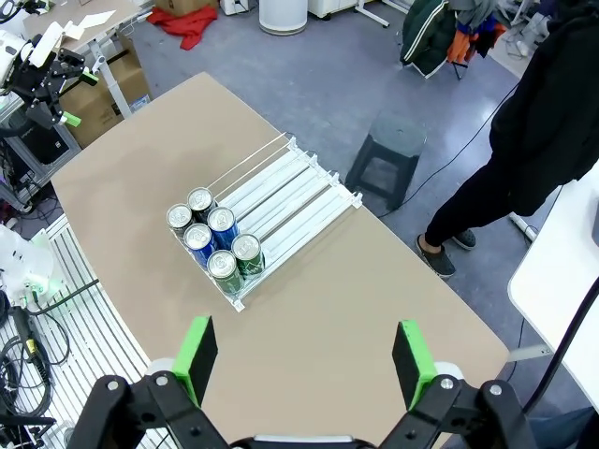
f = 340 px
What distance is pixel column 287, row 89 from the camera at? 2143 millimeters
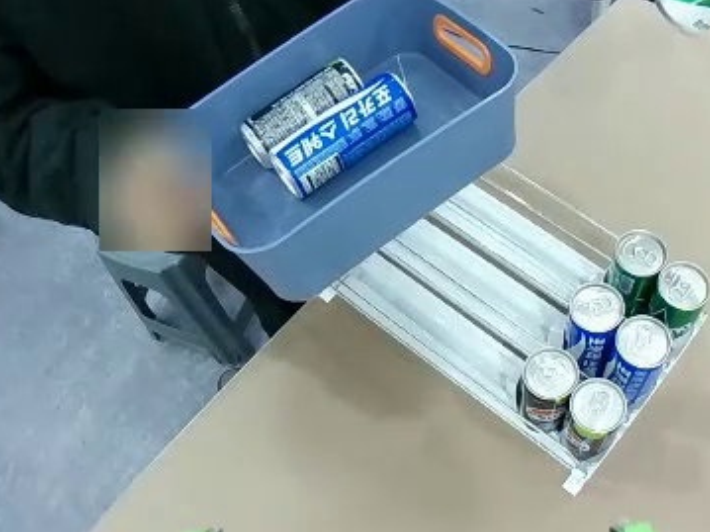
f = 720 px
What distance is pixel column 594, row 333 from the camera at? 616 millimeters
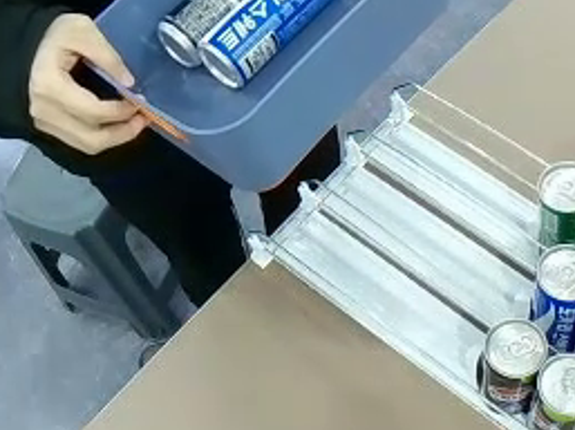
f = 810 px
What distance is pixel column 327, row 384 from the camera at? 766 millimeters
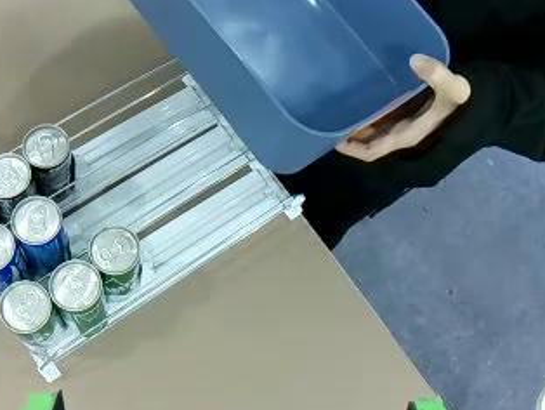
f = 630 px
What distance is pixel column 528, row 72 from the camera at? 597 millimeters
